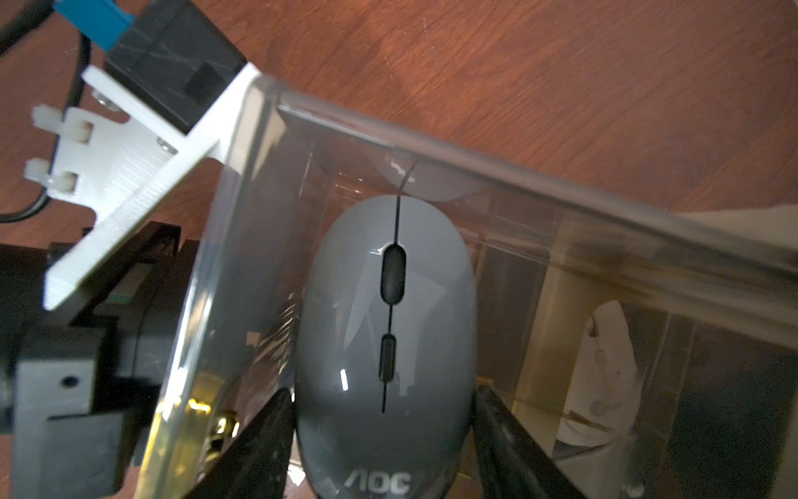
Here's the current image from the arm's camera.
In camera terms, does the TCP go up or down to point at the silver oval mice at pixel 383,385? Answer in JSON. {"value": "up"}
